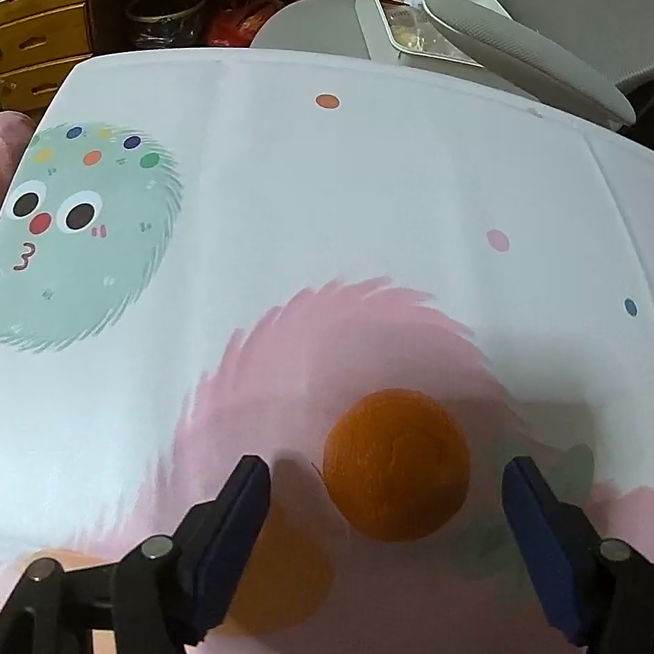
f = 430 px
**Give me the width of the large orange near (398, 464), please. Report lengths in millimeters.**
41

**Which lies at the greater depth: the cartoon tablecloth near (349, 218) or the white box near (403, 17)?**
white box

